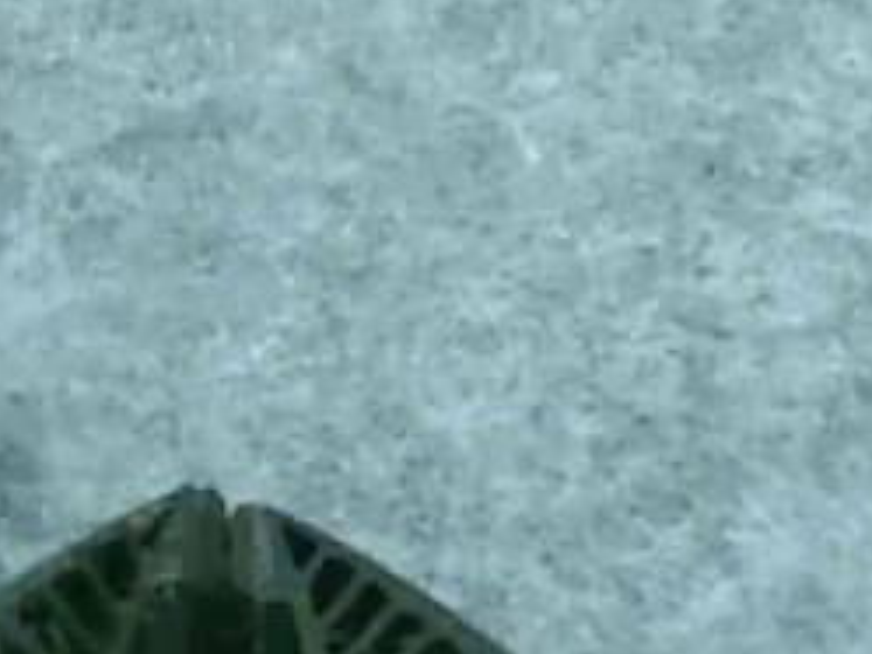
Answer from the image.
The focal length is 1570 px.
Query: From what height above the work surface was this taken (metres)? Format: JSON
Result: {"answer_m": 0.15}
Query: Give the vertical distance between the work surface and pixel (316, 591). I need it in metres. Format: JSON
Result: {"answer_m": 0.04}
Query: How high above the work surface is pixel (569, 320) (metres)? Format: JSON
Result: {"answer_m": 0.00}
